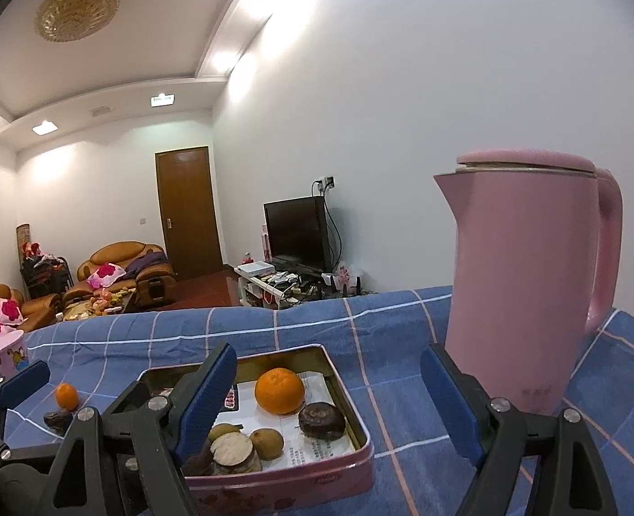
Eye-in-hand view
the point at x=331, y=165 z distance from camera (inches) ... 64
depth reading for the point at x=331, y=460 (inches) ... 5
nearest to cam (the point at x=518, y=348|the point at x=426, y=277) ... point at x=518, y=348
the point at x=154, y=130 camera depth (inches) ... 141
distance from camera to the point at x=90, y=237 (inches) ... 124
sensor-to-point at x=502, y=206 distance (inches) ... 6
3D distance between the point at x=90, y=237 and the point at x=518, y=348 (inches) ... 184
